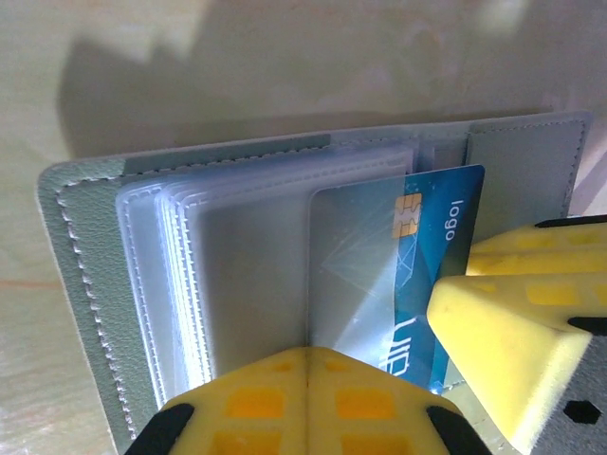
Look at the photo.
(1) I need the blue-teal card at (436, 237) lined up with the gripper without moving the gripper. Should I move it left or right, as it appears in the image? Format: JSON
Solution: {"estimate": "left"}
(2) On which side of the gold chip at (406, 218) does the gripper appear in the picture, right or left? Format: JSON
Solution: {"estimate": "left"}
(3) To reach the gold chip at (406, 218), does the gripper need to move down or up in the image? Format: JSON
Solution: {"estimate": "up"}
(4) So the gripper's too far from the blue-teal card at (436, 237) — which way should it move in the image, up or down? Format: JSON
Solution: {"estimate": "up"}
